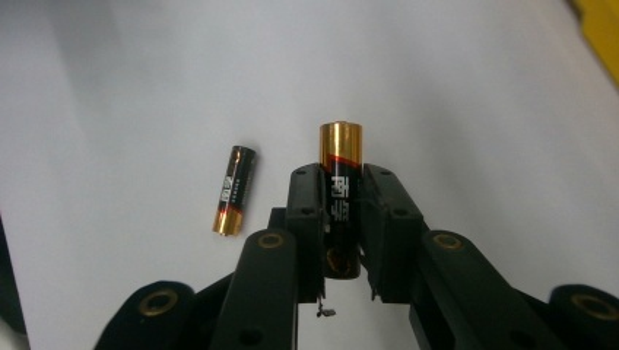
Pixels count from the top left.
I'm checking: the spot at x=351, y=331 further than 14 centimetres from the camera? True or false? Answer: True
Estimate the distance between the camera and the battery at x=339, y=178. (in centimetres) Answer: 8.7 centimetres or so.
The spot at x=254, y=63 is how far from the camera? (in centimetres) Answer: Somewhere near 20.2 centimetres.
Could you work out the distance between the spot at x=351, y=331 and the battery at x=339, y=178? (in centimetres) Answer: About 12.1 centimetres.
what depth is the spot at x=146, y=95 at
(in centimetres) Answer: The spot at x=146, y=95 sits about 20.1 centimetres away.
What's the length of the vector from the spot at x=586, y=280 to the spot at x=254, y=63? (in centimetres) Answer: 22.9 centimetres
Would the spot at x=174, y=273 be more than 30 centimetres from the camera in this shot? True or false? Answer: False
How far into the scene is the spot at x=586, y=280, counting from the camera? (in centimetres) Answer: I'd estimate 17.3 centimetres.
